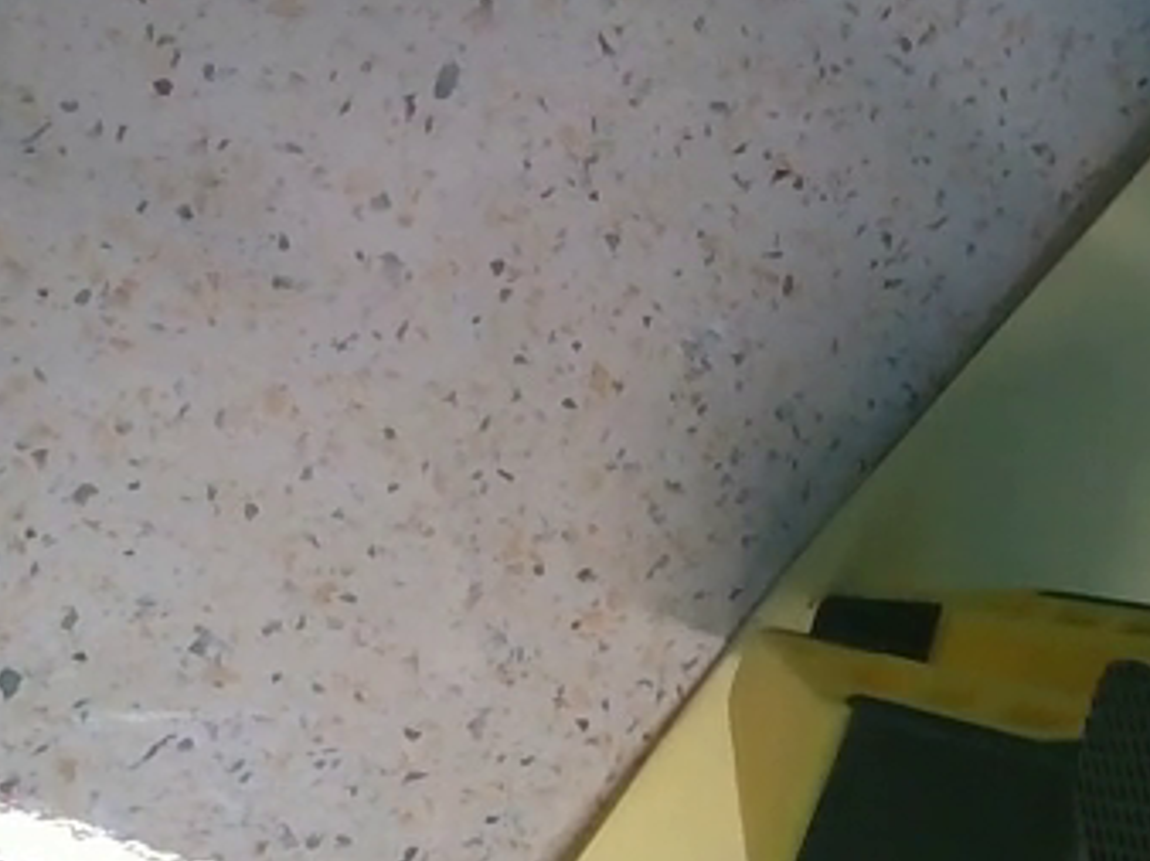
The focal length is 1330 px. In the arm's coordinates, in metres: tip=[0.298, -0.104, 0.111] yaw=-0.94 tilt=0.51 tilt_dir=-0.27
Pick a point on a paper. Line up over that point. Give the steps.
Paper: pixel (1117, 454)
Spot straight below the gripper: (154, 371)
Error right in the image ≈ 0.186 m
Error up in the image ≈ -0.035 m
Image right, in the arm's axes = (cos(yaw), sin(yaw)) = (cos(-0.94), sin(-0.94)) = (0.590, -0.808)
Image up, in the arm's axes = (-sin(yaw), cos(yaw)) = (0.808, 0.590)
Move = error right × image right + error up × image up = 0.186 × (0.590, -0.808) + (-0.035) × (0.808, 0.590) = (0.081, -0.171) m
New position = tip + move = (0.298, -0.104) + (0.081, -0.171) = (0.379, -0.275) m
Distance to move = √(0.081² + (-0.171)²) = 0.189 m
Already lined up (within 0.02 m)? 0.189 ≥ 0.02, so no
